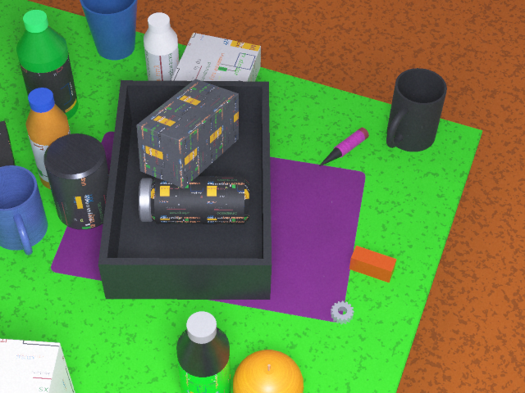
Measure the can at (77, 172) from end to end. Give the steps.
Actual span ~ 12.4 cm
Endpoints: (70, 135), (88, 228)
Span in the image = sqrt((88 - 70)**2 + (228 - 135)**2) = 95 px
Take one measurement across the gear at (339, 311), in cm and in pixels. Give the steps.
Actual span ~ 2.7 cm
Endpoints: (330, 310), (353, 314)
Span in the image = sqrt((353 - 330)**2 + (314 - 310)**2) = 23 px
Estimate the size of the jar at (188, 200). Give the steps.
Actual span ~ 13.6 cm
Endpoints: (139, 200), (248, 200)
Span in the image = 248 - 139 = 109 px
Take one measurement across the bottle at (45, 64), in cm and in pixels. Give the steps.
Actual span ~ 6.3 cm
Endpoints: (21, 70), (69, 60)
Span in the image = sqrt((69 - 21)**2 + (70 - 60)**2) = 49 px
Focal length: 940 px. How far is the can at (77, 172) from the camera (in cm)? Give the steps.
Depth = focal length * actual span / span in the image = 940 * 12.4 / 95 = 122.7 cm
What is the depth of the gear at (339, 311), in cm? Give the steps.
Depth = focal length * actual span / span in the image = 940 * 2.7 / 23 = 110.3 cm
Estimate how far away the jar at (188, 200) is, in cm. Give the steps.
Depth = focal length * actual span / span in the image = 940 * 13.6 / 109 = 117.3 cm
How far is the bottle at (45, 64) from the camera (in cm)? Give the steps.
Depth = focal length * actual span / span in the image = 940 * 6.3 / 49 = 120.9 cm
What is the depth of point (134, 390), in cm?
106.3
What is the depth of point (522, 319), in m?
1.951
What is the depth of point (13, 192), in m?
1.196
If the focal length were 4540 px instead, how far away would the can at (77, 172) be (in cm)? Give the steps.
Depth = focal length * actual span / span in the image = 4540 * 12.4 / 95 = 592.6 cm
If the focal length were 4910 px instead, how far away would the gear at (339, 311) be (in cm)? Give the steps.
Depth = focal length * actual span / span in the image = 4910 * 2.7 / 23 = 576.4 cm
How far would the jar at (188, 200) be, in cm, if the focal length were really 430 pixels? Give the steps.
Depth = focal length * actual span / span in the image = 430 * 13.6 / 109 = 53.7 cm
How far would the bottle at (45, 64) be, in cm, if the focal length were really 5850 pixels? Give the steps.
Depth = focal length * actual span / span in the image = 5850 * 6.3 / 49 = 752.1 cm
